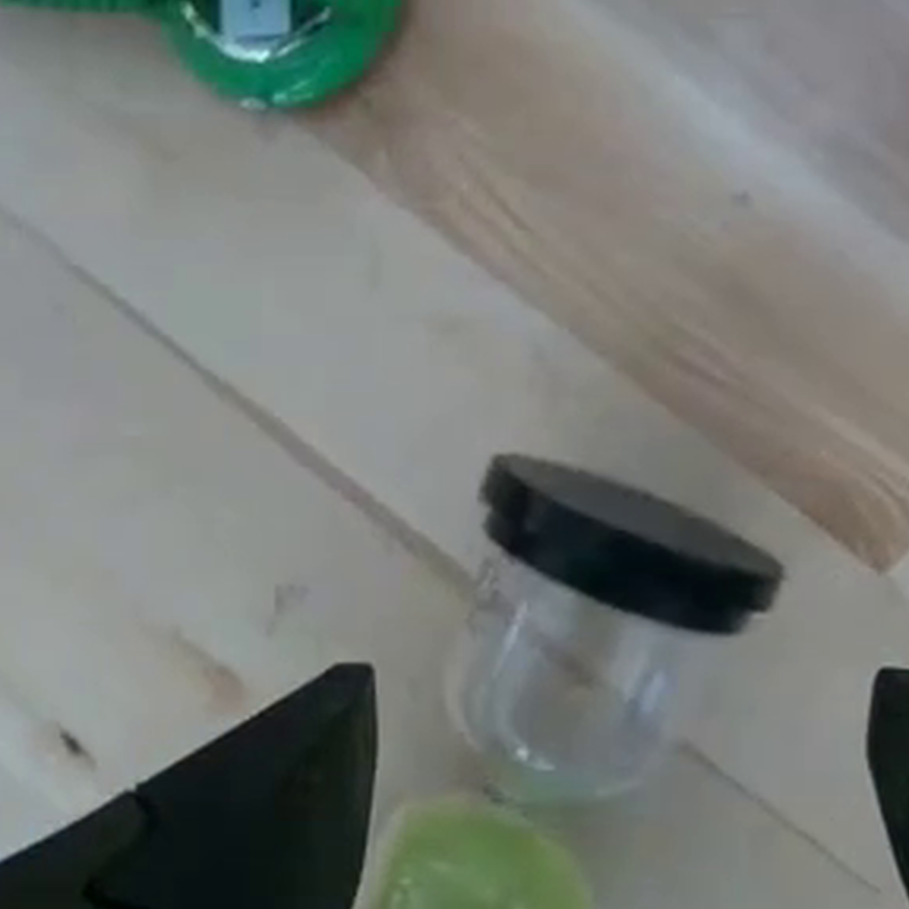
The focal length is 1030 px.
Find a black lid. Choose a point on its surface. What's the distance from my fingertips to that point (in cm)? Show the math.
Where the fingertips would meet: pixel (627, 710), depth: about 10.9 cm
Black lid: pixel (635, 550), depth: about 13.4 cm
Ahead = object depth - fingertip depth = 13.4 - 10.9 = 2.5 cm
Right of the fingertips: about 0.4 cm
Down from the fingertips: about -1.7 cm
Total distance = sqrt(ahead^2 + right^2 + down^2) = sqrt(2.5^2 + 0.4^2 + (-1.7)^2) = 3.0 cm
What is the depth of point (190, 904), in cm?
6.2
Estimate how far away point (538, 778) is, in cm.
15.6
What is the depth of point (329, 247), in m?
0.177
